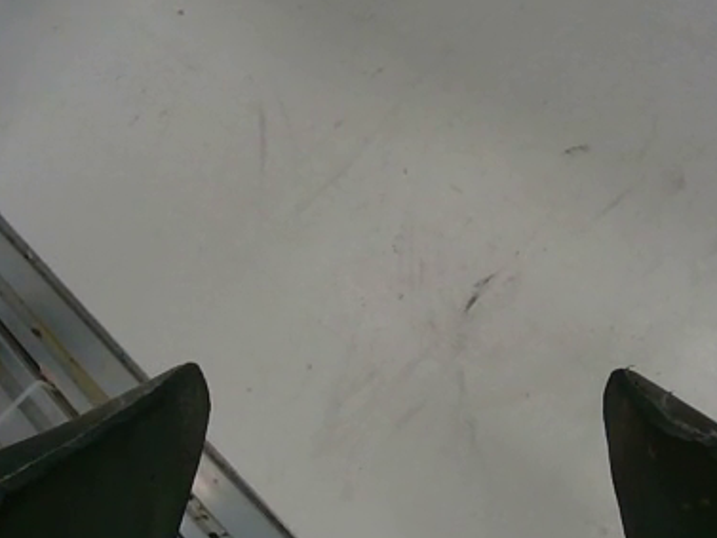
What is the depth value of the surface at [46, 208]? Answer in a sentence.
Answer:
The range from the camera to the surface at [46, 208] is 22.1 inches.
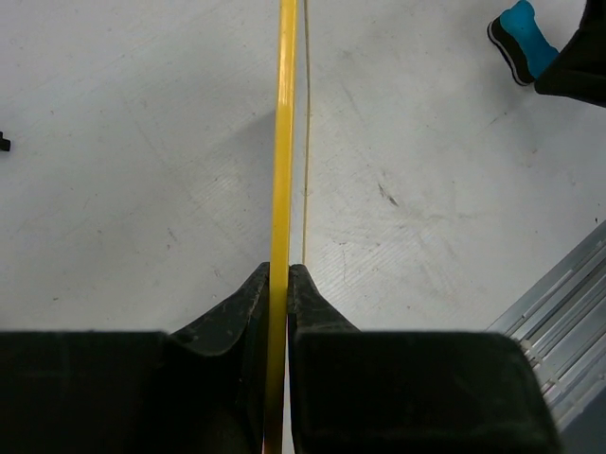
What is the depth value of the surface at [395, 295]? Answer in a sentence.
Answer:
The range from the camera to the surface at [395, 295] is 13.4 inches.
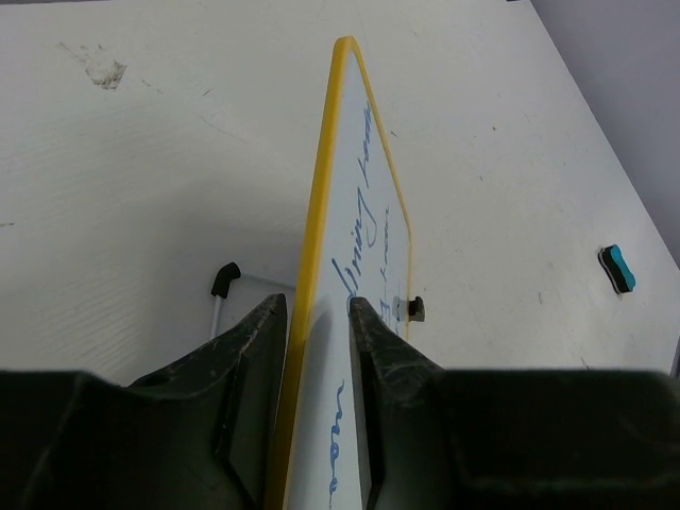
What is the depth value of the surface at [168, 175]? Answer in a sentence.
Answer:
The range from the camera to the surface at [168, 175] is 11.1 inches.
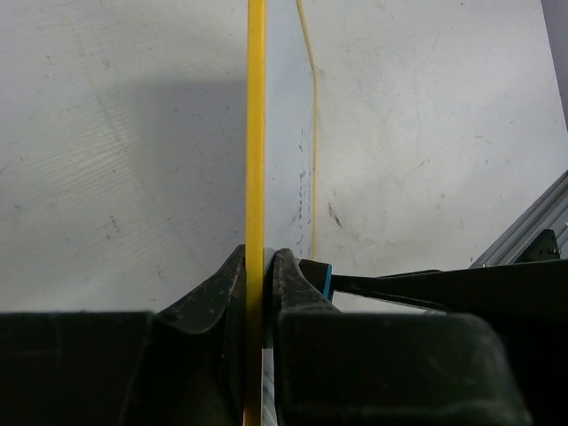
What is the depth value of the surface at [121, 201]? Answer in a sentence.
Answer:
The range from the camera to the surface at [121, 201] is 9.5 inches.
